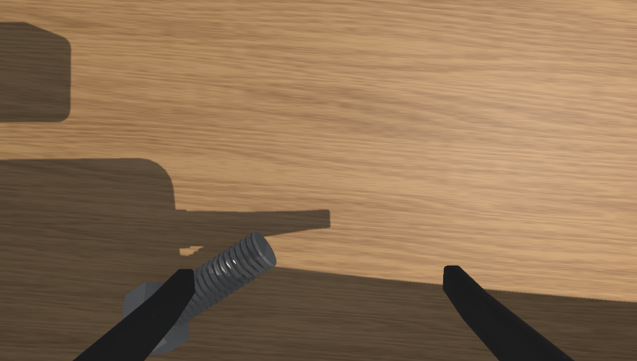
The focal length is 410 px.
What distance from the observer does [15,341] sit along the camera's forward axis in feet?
0.725

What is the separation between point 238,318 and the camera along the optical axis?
21.8cm

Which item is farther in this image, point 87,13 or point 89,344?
point 89,344

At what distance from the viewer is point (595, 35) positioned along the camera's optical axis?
196 millimetres

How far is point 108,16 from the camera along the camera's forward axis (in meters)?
0.195

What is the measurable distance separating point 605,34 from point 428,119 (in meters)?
0.092

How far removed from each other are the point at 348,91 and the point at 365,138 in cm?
2.5

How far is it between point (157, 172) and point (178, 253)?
0.142 feet

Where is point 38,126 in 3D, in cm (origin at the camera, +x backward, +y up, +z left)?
(-20.3, 2.7, 13.9)

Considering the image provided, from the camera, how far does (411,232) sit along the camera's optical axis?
0.211 m

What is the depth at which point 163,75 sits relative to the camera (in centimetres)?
19.9

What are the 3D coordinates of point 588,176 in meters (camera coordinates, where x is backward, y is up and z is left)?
(-0.206, 0.002, -0.136)

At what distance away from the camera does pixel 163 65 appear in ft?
0.651

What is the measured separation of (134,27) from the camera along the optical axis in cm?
19.6

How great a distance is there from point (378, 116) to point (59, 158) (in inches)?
6.32

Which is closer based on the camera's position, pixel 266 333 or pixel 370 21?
pixel 370 21
